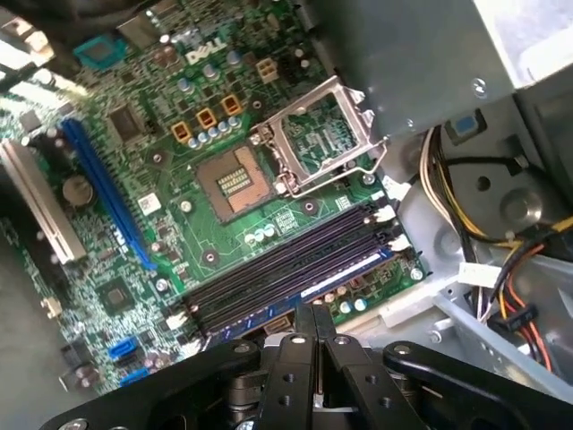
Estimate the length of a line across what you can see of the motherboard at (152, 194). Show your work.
Physical span ≈ 25.2 cm
Edges: (11, 242), (371, 122)
Span in the image = √((371 − 11)² + (242 − 122)²) = 379 px
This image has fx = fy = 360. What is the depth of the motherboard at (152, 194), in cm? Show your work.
Distance from the camera = focal length × physical span ÷ span in the image = 360 × 25.2 ÷ 379 = 23.9 cm
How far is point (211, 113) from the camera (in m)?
0.22
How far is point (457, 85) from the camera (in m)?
0.11
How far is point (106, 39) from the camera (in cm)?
20.7
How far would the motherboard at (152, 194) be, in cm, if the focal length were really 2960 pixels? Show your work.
Distance from the camera = focal length × physical span ÷ span in the image = 2960 × 25.2 ÷ 379 = 196.8 cm
